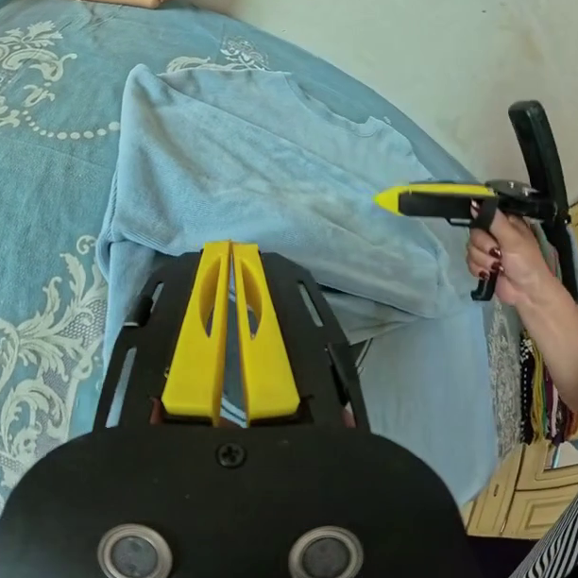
The spot at pixel (357, 127) sits 21.5 in from the camera.
The spot at pixel (274, 38) lies at roughly 21.0 in from the camera.
The camera sees the spot at pixel (95, 154) at a depth of 9.5 in.
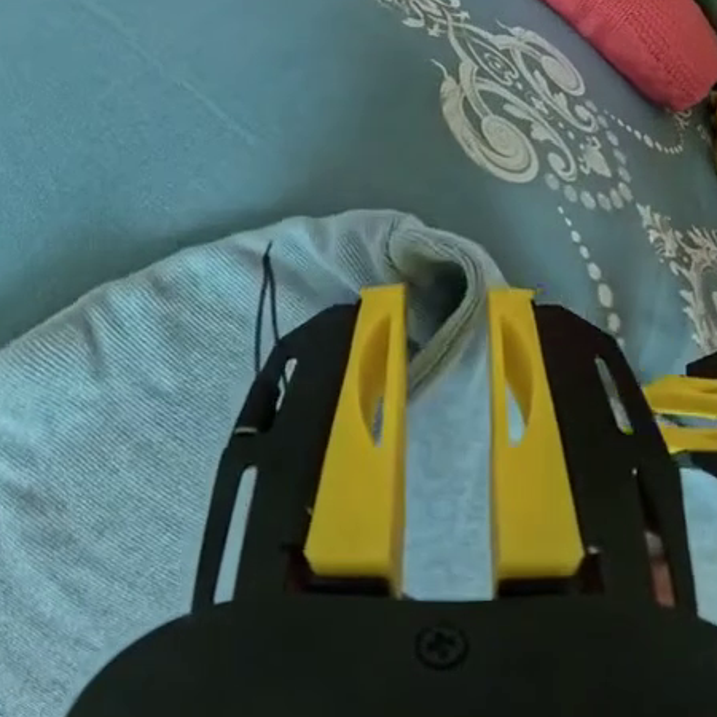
The spot at pixel (677, 29) sits 15.3 in from the camera.
The spot at pixel (569, 454) lies at roughly 2.9 in from the camera.
The camera sees the spot at pixel (45, 415) at a depth of 7.3 in.
